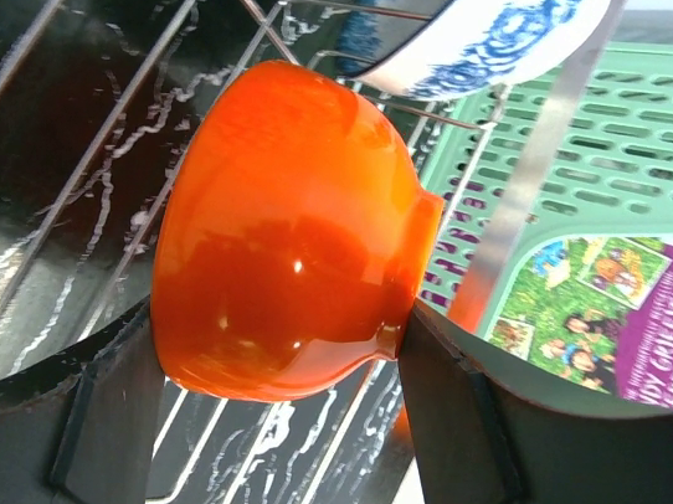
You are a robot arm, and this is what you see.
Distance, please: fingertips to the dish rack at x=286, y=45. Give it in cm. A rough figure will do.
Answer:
13 cm
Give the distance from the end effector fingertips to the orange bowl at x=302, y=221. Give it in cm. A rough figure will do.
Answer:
5 cm
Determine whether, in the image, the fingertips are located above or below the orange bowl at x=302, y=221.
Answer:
below
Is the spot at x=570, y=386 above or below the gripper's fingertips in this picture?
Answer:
below
